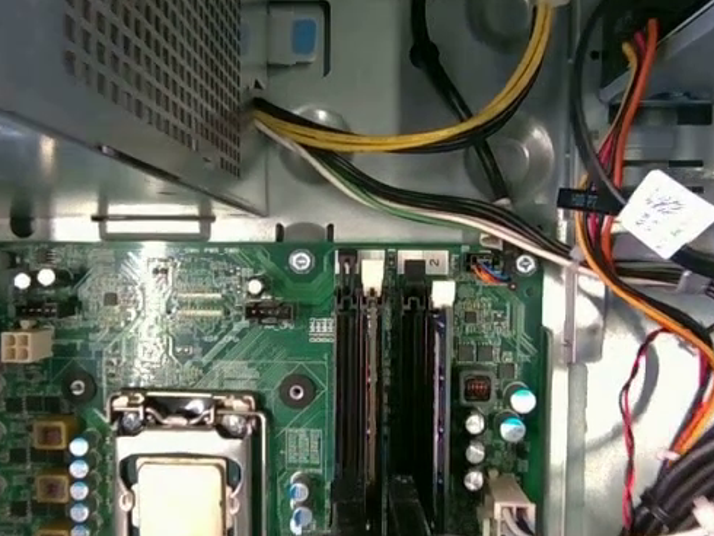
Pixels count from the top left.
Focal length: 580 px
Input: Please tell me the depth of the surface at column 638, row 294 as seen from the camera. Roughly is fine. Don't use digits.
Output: Seventeen centimetres.
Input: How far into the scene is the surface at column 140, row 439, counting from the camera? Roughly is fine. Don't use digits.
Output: Nineteen centimetres.
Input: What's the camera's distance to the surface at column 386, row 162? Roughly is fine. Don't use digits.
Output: Nineteen centimetres.
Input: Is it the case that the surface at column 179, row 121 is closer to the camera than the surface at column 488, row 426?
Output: Yes.
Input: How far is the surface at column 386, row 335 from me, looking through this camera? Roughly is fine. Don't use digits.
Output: Eighteen centimetres.
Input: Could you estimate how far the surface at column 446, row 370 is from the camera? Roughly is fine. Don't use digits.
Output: Sixteen centimetres.
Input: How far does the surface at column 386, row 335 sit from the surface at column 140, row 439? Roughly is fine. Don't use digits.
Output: Nine centimetres.
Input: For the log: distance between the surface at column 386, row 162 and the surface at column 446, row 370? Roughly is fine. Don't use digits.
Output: Seven centimetres.
